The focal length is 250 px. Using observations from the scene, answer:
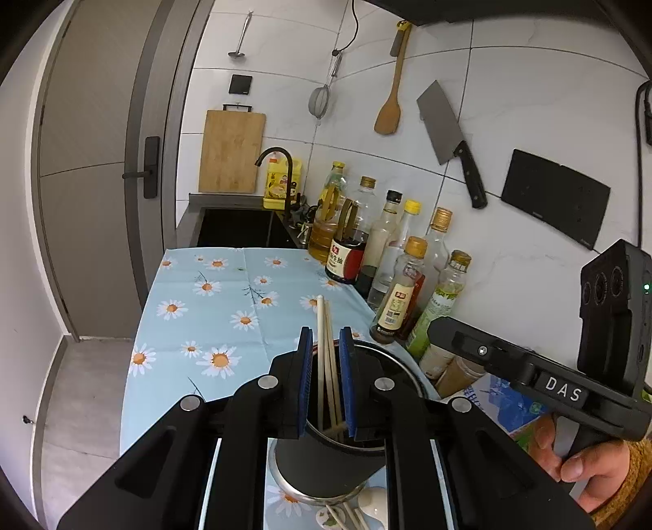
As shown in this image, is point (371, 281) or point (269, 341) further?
point (371, 281)

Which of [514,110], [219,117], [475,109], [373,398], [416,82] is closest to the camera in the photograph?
[373,398]

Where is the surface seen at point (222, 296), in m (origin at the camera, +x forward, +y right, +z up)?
(0.478, -0.213, -0.048)

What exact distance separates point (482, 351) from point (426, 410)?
7.7 cm

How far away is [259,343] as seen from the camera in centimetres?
39.3

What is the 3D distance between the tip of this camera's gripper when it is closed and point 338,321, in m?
0.360

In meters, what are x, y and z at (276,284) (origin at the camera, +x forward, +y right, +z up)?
(0.558, -0.115, -0.027)

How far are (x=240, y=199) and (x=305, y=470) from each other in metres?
1.072

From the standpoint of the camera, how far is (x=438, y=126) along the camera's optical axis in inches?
15.80

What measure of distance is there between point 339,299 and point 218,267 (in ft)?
0.988

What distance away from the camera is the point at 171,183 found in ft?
2.972

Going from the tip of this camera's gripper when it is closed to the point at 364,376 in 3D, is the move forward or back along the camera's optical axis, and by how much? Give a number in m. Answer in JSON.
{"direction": "back", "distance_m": 0.046}

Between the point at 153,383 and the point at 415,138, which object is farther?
the point at 415,138

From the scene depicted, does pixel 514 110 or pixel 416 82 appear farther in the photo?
pixel 416 82

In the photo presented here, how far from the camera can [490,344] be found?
117mm

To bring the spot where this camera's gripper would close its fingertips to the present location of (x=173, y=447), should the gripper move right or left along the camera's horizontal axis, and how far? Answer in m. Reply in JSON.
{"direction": "left", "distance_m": 0.041}

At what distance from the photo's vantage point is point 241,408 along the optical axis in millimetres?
65

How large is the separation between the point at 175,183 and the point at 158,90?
451 mm

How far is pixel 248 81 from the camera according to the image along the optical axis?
2.589 feet

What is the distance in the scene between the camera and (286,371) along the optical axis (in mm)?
88

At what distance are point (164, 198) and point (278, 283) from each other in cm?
80.6

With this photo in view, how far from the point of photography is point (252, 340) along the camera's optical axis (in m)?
0.396

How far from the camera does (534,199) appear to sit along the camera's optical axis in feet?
0.847

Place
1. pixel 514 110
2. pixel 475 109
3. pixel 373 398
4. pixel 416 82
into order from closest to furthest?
1. pixel 373 398
2. pixel 514 110
3. pixel 475 109
4. pixel 416 82

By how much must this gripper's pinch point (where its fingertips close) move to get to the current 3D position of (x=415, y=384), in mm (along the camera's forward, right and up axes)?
(46, 69, -53)

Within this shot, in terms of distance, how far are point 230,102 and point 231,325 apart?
93.0cm

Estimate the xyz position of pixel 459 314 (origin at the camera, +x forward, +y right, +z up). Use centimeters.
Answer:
(40.4, 23.5, -7.5)
